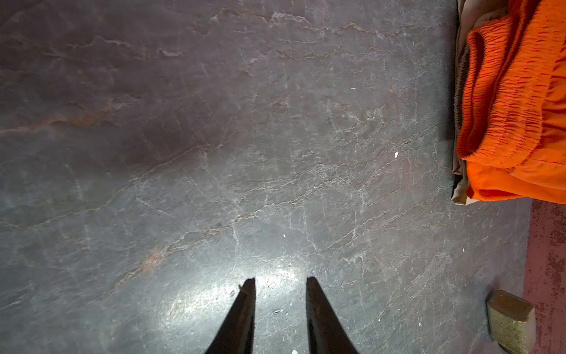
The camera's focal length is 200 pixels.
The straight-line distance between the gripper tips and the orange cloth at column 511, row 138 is 0.306 meters.
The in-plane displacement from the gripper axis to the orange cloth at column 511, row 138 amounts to 0.264 meters to the right and 0.023 meters up.
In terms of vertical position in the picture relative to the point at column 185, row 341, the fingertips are further up.
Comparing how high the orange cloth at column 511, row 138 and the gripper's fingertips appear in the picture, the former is higher.
